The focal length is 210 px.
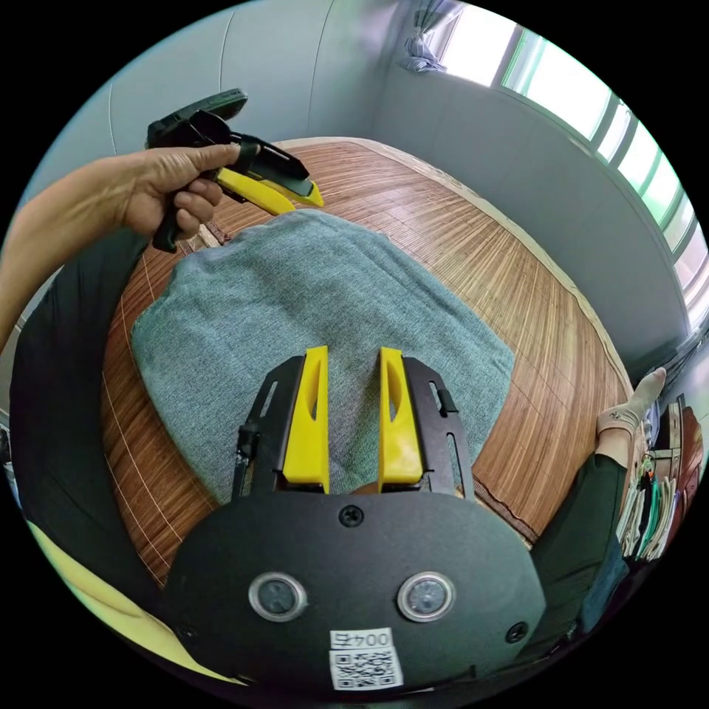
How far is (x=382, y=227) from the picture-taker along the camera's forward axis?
0.348 meters

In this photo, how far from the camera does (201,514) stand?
139 mm

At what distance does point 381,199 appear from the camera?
395mm

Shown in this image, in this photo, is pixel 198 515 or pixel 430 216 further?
pixel 430 216

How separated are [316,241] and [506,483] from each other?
397mm

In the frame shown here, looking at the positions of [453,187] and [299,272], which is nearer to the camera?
[299,272]

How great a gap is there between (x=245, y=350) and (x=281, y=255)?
117mm

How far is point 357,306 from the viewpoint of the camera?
0.209 meters

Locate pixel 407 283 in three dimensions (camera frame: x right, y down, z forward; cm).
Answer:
(6.4, -9.4, 24.0)

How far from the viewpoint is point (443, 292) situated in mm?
240

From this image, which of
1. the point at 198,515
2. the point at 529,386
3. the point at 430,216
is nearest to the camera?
the point at 198,515

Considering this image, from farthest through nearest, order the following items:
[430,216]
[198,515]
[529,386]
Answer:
1. [430,216]
2. [529,386]
3. [198,515]

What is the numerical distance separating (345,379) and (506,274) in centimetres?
44.8

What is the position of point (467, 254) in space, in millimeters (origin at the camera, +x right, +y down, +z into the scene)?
(235, -222, 366)

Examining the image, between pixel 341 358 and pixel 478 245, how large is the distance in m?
0.452

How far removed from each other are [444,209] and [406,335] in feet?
1.581

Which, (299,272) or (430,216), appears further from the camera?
(430,216)

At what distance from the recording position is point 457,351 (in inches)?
8.17

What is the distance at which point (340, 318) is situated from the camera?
204 millimetres

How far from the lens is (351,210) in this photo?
0.354 metres

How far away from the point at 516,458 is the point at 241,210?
0.626 meters

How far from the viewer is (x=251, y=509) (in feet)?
0.146

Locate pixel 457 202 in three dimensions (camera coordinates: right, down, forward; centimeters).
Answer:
(31.2, -48.0, 47.9)
